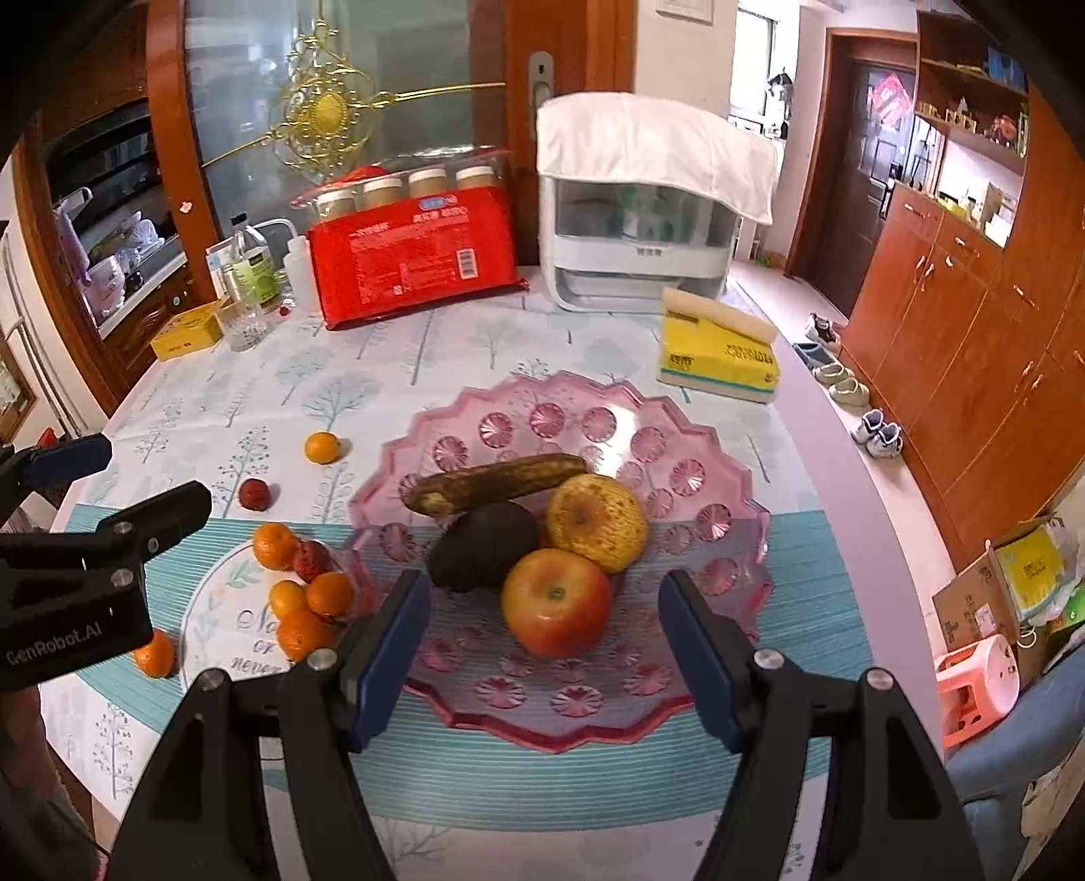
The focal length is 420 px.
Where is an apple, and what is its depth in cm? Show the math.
Position in the image: (555, 594)
Edge pixels: (502, 592), (608, 617)
Apparent size = √((608 - 502)² + (617 - 592)²) = 109 px
True size ≈ 6.4 cm
Distance = focal length · true size / apparent size = 420 · 6.4 / 109 = 24.7 cm
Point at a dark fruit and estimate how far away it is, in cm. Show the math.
Position in the image: (495, 537)
Edge pixels: (446, 587), (522, 508)
Apparent size = √((522 - 446)² + (587 - 508)²) = 110 px
True size ≈ 7.1 cm
Distance = focal length · true size / apparent size = 420 · 7.1 / 110 = 27.1 cm
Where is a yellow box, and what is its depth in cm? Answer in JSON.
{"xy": [201, 331], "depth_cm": 51.3}
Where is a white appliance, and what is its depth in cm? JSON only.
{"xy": [668, 173], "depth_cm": 35.3}
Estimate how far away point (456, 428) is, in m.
0.319
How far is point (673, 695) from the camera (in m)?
0.186
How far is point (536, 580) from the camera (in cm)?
23.4
